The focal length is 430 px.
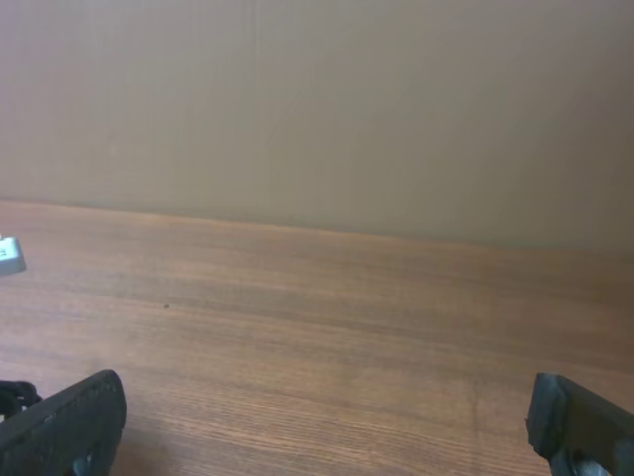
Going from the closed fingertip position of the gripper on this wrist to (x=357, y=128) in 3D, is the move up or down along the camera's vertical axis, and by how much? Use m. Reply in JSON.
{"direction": "up", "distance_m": 0.184}

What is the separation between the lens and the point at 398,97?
1.831 feet

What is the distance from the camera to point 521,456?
29.2cm

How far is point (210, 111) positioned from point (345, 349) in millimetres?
402

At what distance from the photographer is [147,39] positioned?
1.946ft

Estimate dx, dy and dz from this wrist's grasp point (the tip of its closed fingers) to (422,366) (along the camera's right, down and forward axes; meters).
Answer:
(0.090, 0.079, 0.281)

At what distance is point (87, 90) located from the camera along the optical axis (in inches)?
25.28

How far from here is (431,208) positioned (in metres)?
0.610

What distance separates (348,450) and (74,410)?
0.851 ft

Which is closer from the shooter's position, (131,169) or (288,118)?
(288,118)

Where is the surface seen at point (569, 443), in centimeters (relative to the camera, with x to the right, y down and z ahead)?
(4.9, 3.9, 8.0)

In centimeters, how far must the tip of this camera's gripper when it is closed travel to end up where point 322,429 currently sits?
24.5

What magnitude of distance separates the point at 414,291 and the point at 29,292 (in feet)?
1.406

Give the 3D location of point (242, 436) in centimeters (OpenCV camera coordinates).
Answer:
(-5.3, 14.3, 31.0)

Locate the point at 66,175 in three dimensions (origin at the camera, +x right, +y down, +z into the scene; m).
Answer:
(-0.408, -0.103, 0.711)

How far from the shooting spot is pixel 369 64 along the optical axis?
1.803 feet

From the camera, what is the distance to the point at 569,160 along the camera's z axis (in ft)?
1.790

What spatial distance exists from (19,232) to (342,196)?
18.46 inches

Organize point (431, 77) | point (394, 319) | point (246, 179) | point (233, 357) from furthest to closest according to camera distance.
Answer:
point (246, 179) > point (431, 77) > point (394, 319) > point (233, 357)

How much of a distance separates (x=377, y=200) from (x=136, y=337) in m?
0.365

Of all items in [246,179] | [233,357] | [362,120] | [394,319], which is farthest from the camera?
[246,179]

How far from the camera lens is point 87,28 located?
0.604 m

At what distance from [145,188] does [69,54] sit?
214 mm

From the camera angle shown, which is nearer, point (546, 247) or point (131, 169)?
point (546, 247)

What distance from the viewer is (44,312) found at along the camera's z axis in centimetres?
44.8

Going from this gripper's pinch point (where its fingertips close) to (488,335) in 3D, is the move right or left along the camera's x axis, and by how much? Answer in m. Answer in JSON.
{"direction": "right", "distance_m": 0.165}

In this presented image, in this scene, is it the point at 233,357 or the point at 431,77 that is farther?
the point at 431,77
